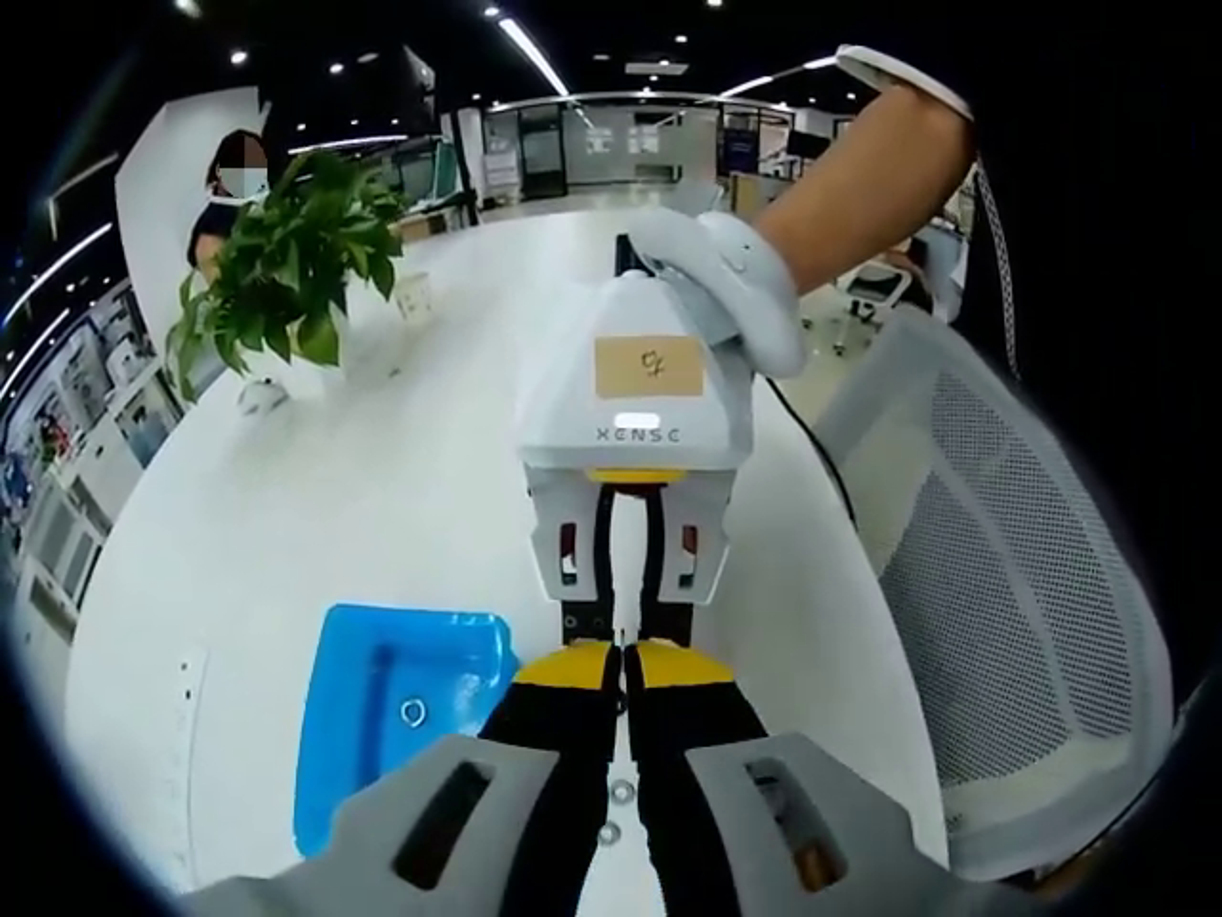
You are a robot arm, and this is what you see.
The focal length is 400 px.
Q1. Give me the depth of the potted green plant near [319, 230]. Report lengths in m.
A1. About 0.306 m.

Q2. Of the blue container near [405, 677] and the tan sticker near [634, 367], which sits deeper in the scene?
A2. The blue container is the more distant one.

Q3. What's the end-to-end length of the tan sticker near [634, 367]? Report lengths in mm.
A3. Estimated 26 mm.

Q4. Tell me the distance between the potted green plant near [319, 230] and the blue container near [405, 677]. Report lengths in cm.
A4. About 46.3 cm, straight-line.

